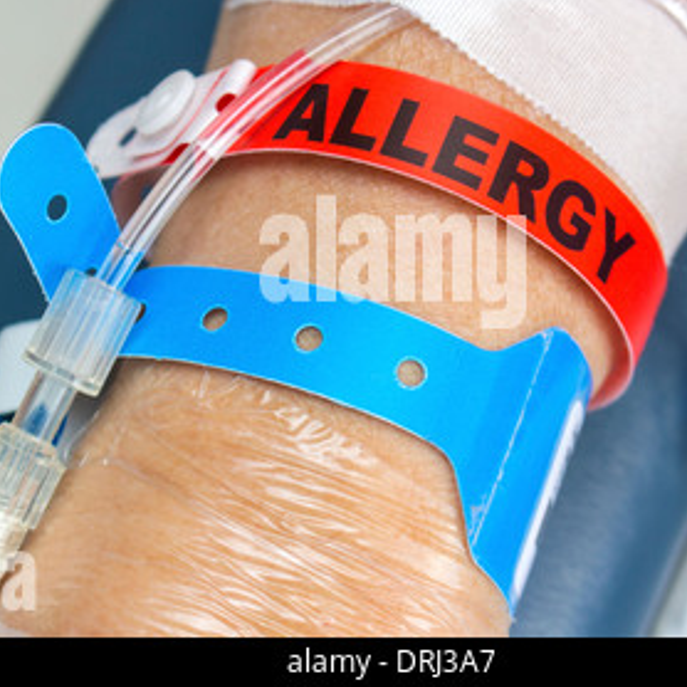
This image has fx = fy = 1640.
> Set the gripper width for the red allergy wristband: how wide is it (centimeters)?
1.4 cm
